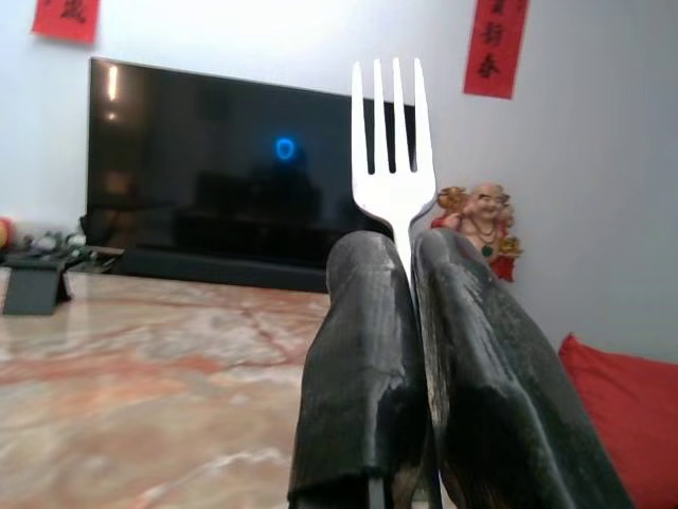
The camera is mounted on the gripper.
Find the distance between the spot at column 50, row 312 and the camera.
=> Approximately 0.600 m.
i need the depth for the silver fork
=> Approximately 0.117 m.
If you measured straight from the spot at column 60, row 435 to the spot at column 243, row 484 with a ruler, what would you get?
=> Approximately 0.167 m.
